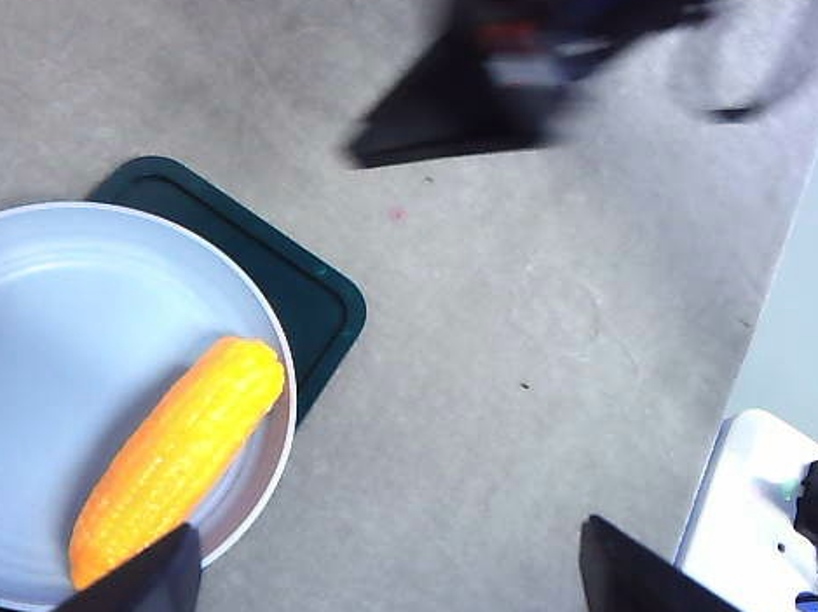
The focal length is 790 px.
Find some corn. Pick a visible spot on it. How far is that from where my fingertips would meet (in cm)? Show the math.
Where the fingertips would meet: at (399, 541), depth: about 12.3 cm
Corn: at (180, 450), depth: about 36.5 cm
Forward = object depth - fingertip depth = 36.5 - 12.3 = 24.2 cm
Right of the fingertips: about -9.9 cm
Down from the fingertips: about 1.6 cm
Distance = sqrt(forward^2 + right^2 + down^2) = sqrt(24.2^2 + (-9.9)^2 + 1.6^2) = 26.2 cm
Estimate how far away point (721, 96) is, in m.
0.64
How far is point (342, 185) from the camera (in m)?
0.50
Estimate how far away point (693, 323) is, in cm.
54.9
